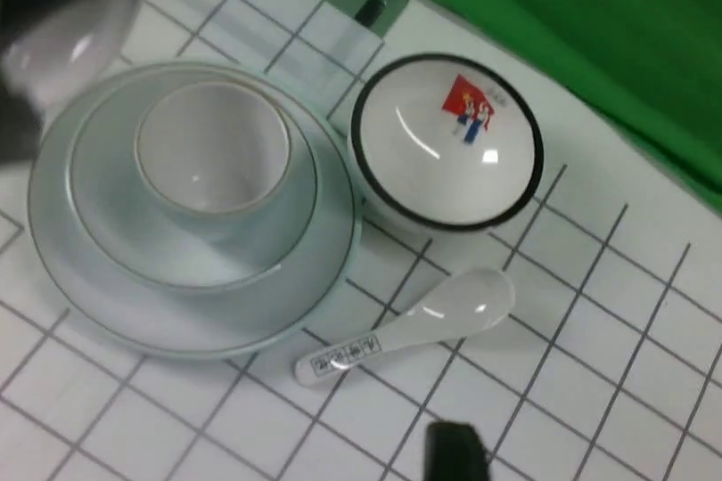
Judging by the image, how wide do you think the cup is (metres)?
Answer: 0.071 m.
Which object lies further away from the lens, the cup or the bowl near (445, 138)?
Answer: The bowl.
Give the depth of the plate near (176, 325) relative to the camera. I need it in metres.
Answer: 0.429 m.
